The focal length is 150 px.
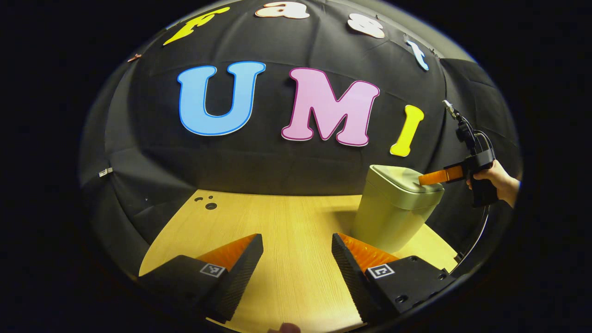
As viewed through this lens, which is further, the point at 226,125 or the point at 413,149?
the point at 413,149

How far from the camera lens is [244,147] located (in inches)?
19.39

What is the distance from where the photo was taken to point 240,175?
1.844ft

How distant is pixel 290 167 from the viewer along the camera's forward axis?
56.5 centimetres

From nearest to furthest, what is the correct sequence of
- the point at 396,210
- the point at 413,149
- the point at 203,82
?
the point at 396,210 → the point at 203,82 → the point at 413,149

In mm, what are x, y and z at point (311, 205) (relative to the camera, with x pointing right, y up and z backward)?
(62, -168, -630)

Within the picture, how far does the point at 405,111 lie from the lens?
0.482 m

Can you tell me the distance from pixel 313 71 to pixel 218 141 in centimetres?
42.6

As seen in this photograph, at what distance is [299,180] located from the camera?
604 mm

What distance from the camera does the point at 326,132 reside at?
1.635 feet

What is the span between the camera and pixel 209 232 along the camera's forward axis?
388 mm

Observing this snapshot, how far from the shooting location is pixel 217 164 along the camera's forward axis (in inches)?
20.25

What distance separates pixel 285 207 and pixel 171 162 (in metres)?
0.536

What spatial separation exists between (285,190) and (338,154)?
0.281m

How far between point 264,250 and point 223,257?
338 millimetres

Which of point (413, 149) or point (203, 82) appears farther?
point (413, 149)

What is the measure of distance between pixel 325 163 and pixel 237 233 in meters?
0.433

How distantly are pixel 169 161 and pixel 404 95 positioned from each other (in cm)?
106.5

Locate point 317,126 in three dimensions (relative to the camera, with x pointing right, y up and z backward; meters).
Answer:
(0.068, 0.176, -0.488)

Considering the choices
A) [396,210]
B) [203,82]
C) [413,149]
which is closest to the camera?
[396,210]

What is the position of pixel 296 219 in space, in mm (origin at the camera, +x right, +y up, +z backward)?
(-4, -206, -525)

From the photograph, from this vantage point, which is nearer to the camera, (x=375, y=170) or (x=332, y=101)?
(x=375, y=170)

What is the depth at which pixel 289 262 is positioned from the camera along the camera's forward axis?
0.336 meters
